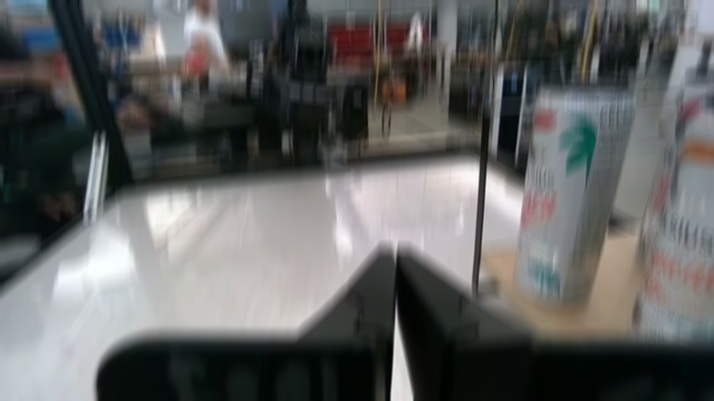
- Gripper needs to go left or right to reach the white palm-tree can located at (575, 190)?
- right
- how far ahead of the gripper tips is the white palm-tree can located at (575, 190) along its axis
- about 135 mm
